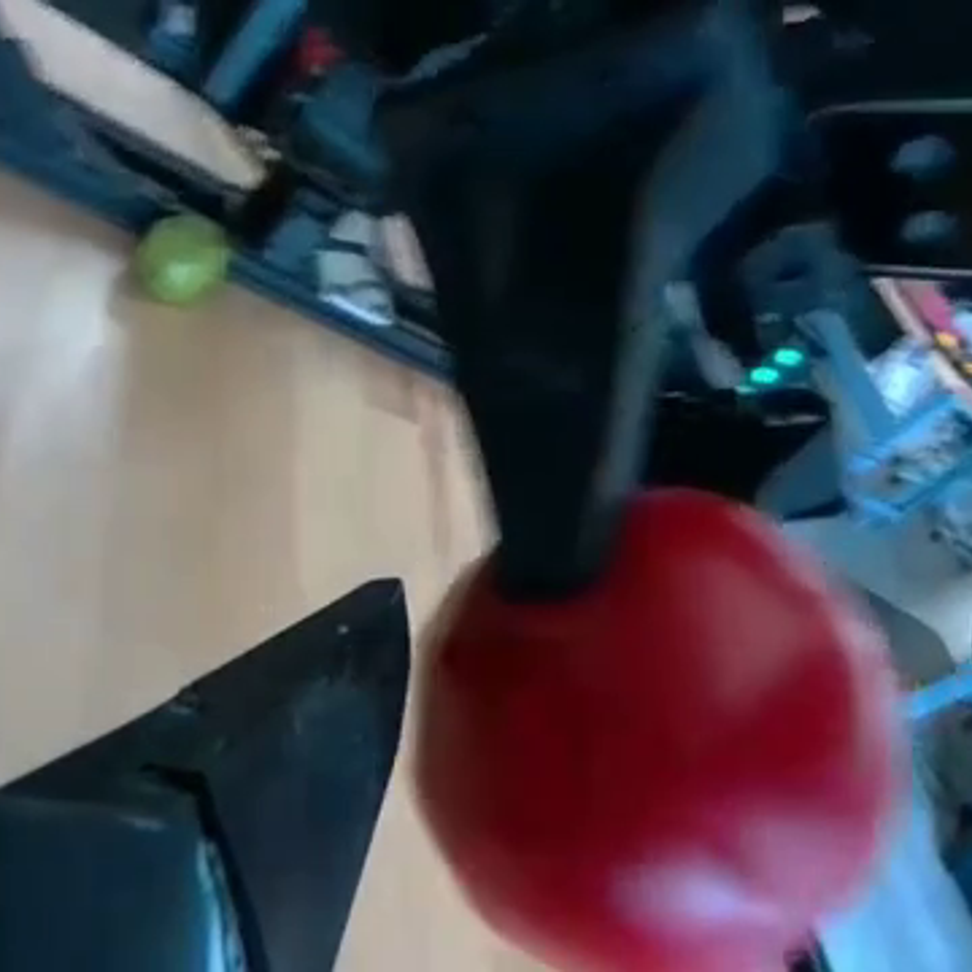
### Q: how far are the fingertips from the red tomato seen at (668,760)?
0.6 inches

